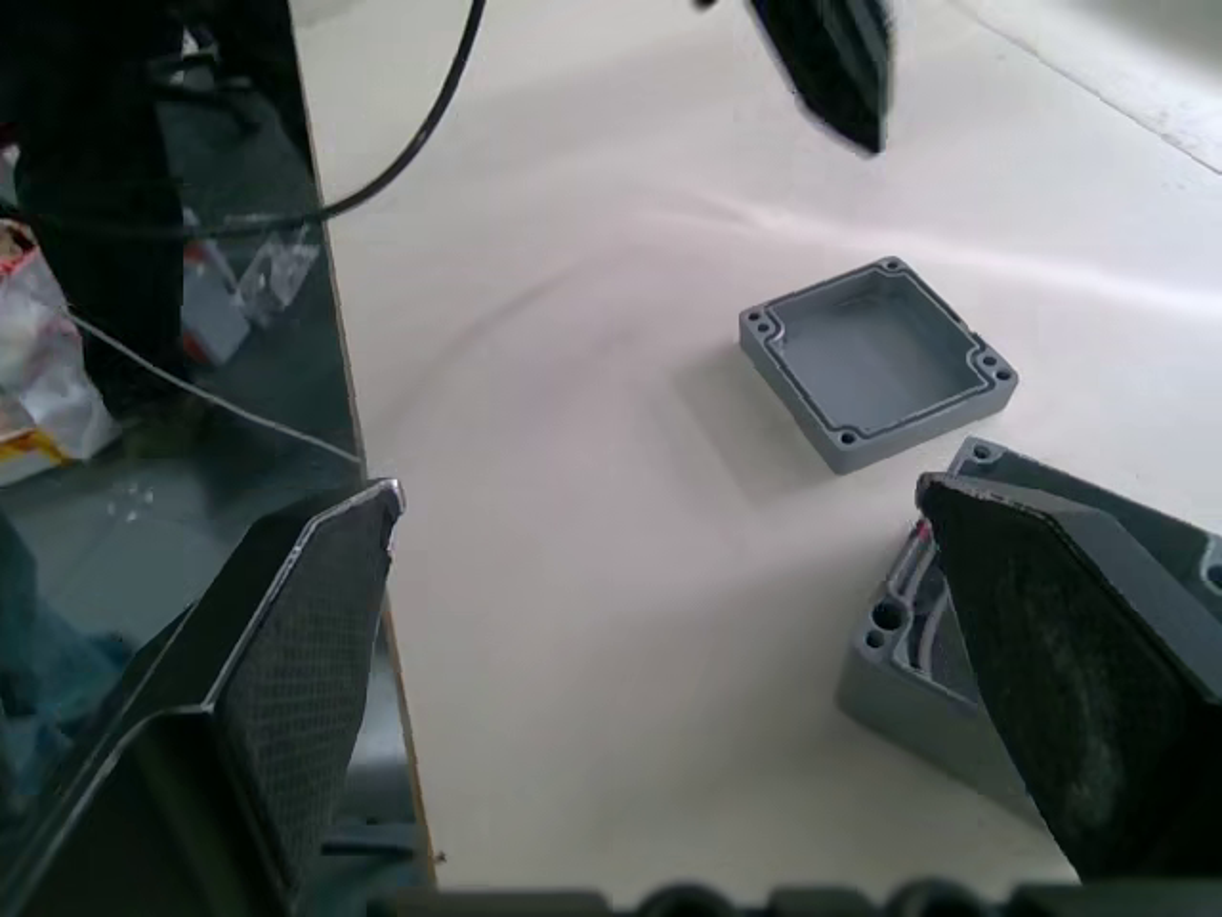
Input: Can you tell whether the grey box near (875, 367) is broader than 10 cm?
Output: no
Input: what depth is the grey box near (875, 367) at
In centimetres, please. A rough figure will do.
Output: 27 cm
